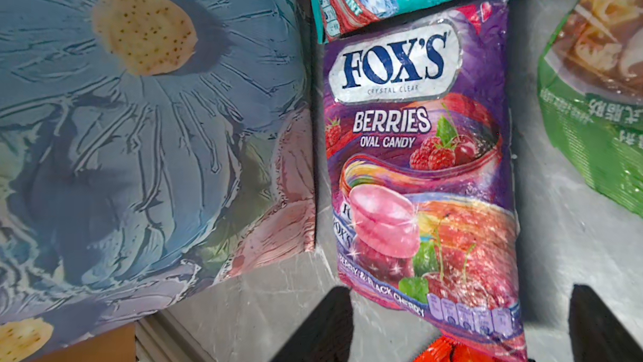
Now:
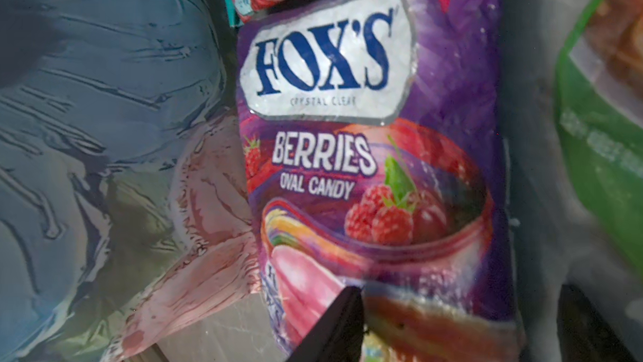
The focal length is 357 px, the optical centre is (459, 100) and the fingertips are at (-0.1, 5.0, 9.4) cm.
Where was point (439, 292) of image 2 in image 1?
[470, 192]
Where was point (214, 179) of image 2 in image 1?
[295, 152]
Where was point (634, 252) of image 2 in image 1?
[579, 164]
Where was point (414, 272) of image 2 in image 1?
[455, 182]
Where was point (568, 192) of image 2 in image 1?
[545, 140]
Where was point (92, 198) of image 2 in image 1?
[234, 150]
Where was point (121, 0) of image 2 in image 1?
[258, 23]
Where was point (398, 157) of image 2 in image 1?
[447, 116]
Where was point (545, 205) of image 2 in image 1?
[532, 150]
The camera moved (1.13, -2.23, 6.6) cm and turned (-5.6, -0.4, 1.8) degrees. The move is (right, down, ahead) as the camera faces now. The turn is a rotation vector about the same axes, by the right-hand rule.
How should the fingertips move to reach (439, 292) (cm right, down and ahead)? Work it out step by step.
Match in image 1: (470, 192)
Lens distortion: small
Without the rotation = (470, 192) rotated by (5.6, 0.4, -1.8) degrees = (475, 155)
Disparity in y = 155 - 292 = -137 px
Pixels from centre = 155 - 100 = 55 px
Depth = (focal length × move down - pixels from centre × move ahead) / disparity = (357 × (-2.23) - 55 × 6.6) / (-137) = (-796.11 - 363) / (-137) = -1159.11 / (-137) = 8.5 cm
Right of the camera ≈ -0.5 cm
Down from the camera ≈ 4.3 cm
Offset = (right, down, depth) - fingertips = (-0.5, 4.3, 8.5) - (-0.1, 5.0, 9.4) = (-0.4, -0.7, -0.9) cm
If I closed now, would that point be between the fingertips? maybe
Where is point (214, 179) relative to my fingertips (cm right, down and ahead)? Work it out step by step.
Match in image 1: (295, 152)
Lens distortion: small
Without the rotation = (295, 152) rotated by (5.6, 0.4, -1.8) degrees = (301, 122)
Disparity in x = 301 - 214 = 87 px
Pixels from centre = 301 - 459 = -158 px
Depth = (focal length × move right - pixels from centre × move ahead) / disparity = (357 × 1.13 - (-158) × 6.6) / 87 = (403.41 - (-1042.8)) / 87 = 1446.21 / 87 = 16.6 cm
Right of the camera ≈ -11.4 cm
Down from the camera ≈ 3.4 cm
Offset = (right, down, depth) - fingertips = (-11.4, 3.4, 16.6) - (-0.1, 5.0, 9.4) = (-11.3, -1.6, 7.2) cm
If I closed now, would that point be between the fingertips? no
